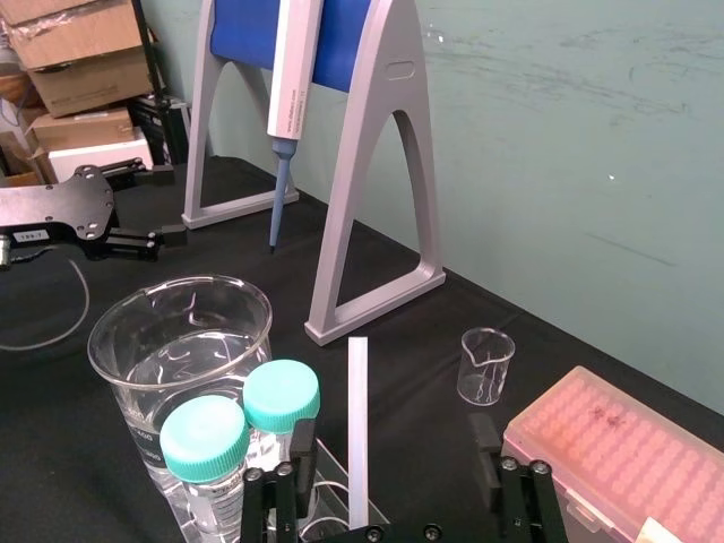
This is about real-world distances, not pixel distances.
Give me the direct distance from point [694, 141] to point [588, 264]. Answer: My estimate is 209 millimeters.
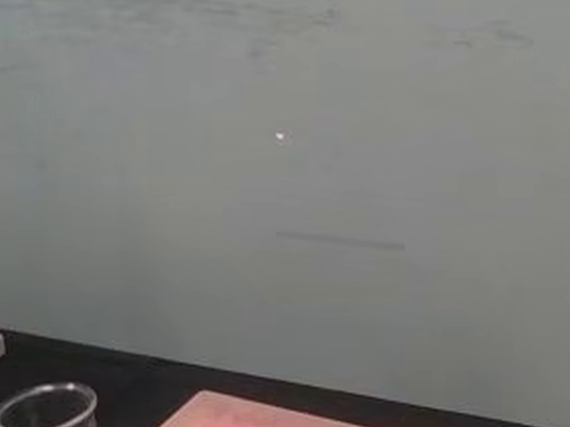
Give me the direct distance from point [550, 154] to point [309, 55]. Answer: My estimate is 206 millimeters.
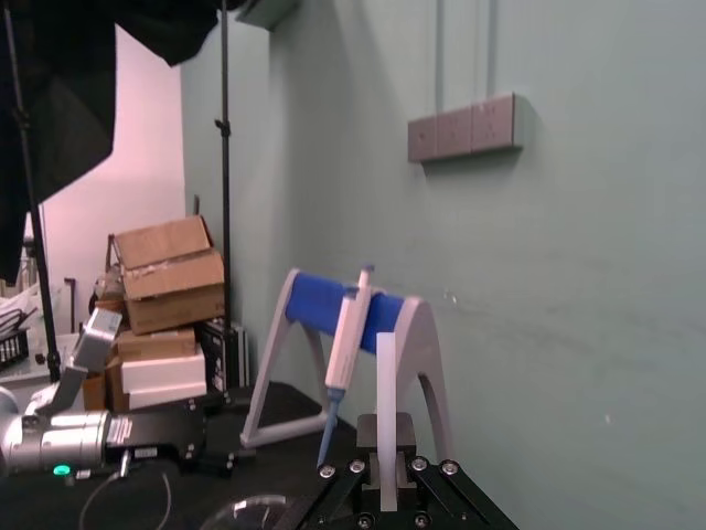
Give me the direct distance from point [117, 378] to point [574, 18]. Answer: My estimate is 1800 millimeters.
